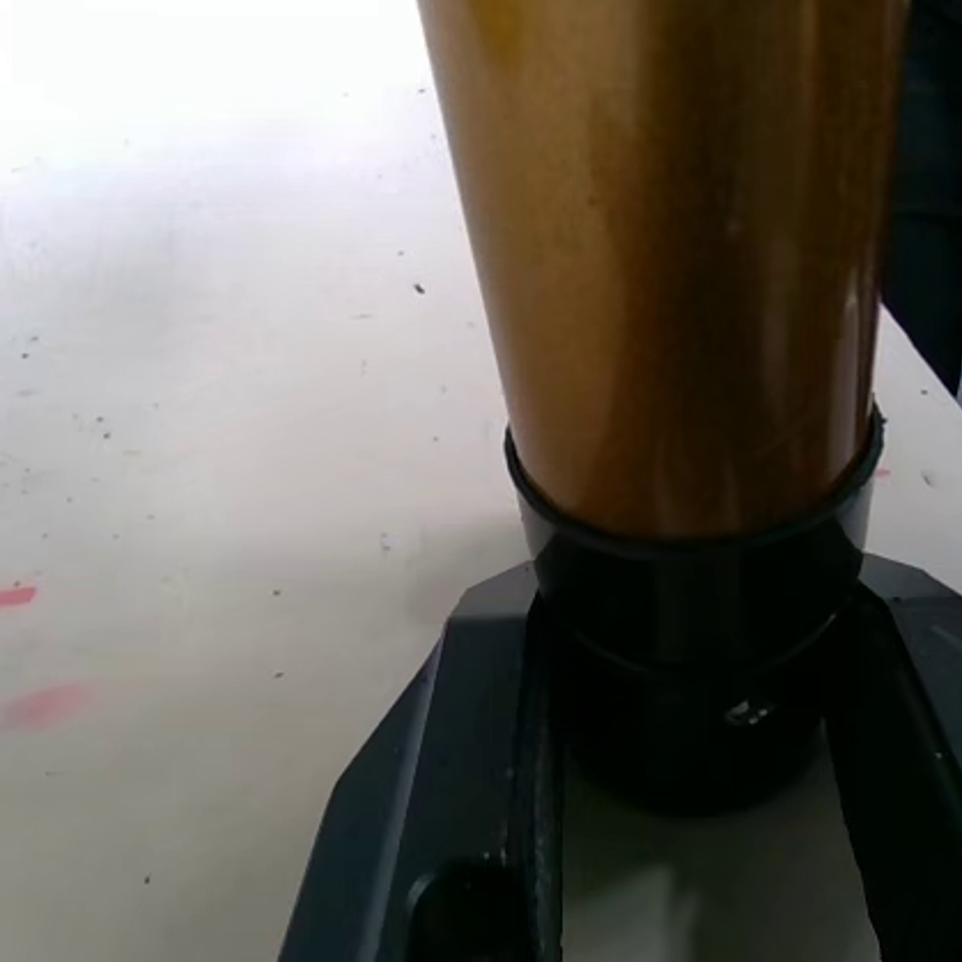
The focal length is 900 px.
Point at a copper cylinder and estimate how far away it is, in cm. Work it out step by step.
Location: (683, 393)
Opposite edges: (471, 238), (880, 238)
Apparent size = 880 − 471 = 409 px
Physical size ≈ 2.7 cm
Distance = focal length × physical size / apparent size = 900 × 2.7 / 409 = 5.9 cm
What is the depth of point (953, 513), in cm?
12.7
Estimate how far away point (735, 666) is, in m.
0.073
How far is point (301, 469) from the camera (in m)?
0.130
